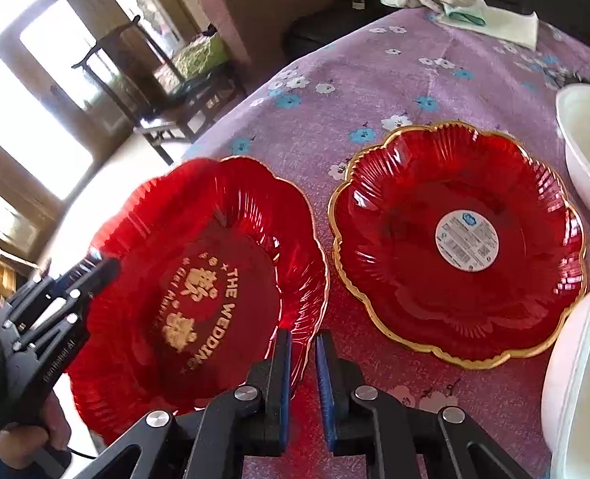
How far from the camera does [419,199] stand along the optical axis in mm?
185

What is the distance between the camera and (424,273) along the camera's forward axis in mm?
158

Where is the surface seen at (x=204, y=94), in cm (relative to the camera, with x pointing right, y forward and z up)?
(-40.2, 111.4, 65.4)

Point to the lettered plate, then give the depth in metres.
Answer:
[191,295], 0.195 metres

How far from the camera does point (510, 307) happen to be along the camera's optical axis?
0.400 feet

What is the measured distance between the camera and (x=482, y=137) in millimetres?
162

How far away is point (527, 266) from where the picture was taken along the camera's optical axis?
0.434ft

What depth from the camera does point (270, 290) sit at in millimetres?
181

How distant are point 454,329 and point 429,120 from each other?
186mm

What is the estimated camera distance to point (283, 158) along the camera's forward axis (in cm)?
24.6

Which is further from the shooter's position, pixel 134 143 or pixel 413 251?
pixel 134 143

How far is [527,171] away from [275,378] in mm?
200

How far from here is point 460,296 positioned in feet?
0.471

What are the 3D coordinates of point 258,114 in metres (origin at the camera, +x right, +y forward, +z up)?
(-0.039, 0.286, 0.135)

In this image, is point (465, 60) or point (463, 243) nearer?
point (463, 243)

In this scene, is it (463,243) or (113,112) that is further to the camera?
(113,112)

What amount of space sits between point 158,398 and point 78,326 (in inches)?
2.94

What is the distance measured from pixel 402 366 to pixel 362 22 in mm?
1422
